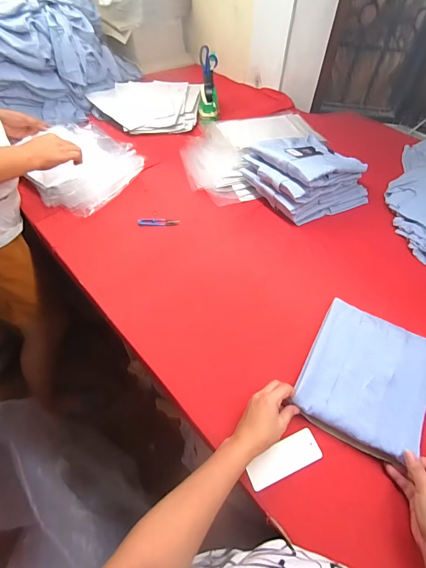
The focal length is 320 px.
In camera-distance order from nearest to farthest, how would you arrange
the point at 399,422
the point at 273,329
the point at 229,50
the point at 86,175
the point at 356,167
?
1. the point at 399,422
2. the point at 273,329
3. the point at 356,167
4. the point at 86,175
5. the point at 229,50

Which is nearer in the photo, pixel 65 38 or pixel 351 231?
pixel 351 231

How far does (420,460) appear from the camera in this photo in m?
0.45

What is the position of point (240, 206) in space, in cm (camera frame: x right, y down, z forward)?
(7.7, -21.5, 87.1)

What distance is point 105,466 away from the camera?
3.442 feet

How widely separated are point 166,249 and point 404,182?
678 millimetres

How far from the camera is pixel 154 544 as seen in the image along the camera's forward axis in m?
0.34

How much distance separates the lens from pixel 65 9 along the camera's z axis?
41.94 inches

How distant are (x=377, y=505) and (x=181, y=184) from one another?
827mm

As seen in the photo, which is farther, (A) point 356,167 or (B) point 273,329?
(A) point 356,167

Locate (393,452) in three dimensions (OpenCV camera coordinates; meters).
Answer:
(0.268, 0.249, 0.460)

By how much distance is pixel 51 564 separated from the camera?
2.681 ft

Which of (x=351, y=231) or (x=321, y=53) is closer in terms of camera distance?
(x=351, y=231)

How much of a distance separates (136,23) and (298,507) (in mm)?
1730

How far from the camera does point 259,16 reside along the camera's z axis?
1.24m

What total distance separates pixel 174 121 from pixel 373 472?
116.0 centimetres

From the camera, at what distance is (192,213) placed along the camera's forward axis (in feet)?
2.81

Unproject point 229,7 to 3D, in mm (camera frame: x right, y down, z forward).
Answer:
(70, -1149, 1316)

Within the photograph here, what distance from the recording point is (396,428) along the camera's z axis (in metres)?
0.48

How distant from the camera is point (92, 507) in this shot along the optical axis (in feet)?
3.17

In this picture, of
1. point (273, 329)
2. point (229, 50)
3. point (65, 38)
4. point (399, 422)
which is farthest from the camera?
point (229, 50)

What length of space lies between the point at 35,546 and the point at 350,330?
984 millimetres

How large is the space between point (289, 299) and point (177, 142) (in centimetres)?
66.7
